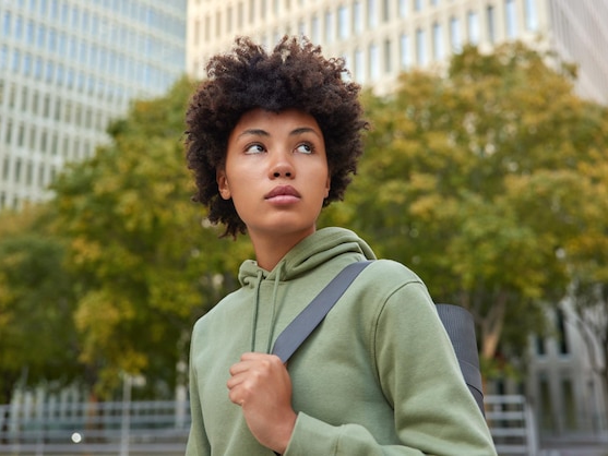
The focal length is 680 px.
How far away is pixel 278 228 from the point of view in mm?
1752

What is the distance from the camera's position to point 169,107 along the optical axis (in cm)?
1921

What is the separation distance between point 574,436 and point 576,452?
339 inches

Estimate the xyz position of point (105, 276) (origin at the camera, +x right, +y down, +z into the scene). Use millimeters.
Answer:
(-5388, 1317, 18395)

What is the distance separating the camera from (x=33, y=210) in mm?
32761

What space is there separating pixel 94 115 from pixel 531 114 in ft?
201

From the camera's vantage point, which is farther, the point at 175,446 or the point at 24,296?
the point at 24,296

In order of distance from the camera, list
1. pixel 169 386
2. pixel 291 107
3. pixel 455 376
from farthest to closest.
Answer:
1. pixel 169 386
2. pixel 291 107
3. pixel 455 376

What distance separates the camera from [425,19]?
4452 centimetres

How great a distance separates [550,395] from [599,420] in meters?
4.63

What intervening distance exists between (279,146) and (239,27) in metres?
56.3

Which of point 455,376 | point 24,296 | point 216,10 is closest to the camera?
point 455,376

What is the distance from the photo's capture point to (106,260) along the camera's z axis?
17.5 metres

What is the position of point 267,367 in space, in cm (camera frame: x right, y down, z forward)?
(-8, 30, 147)

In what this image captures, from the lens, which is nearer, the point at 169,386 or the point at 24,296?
the point at 24,296

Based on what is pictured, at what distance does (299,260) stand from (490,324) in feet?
62.4

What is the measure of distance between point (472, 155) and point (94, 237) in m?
10.3

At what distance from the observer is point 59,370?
33322 mm

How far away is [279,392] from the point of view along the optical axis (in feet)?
4.82

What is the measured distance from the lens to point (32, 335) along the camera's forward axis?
980 inches

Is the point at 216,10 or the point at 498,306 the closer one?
the point at 498,306

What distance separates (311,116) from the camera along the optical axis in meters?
1.85

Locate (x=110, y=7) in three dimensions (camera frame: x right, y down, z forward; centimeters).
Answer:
(-2090, -2392, 7339)
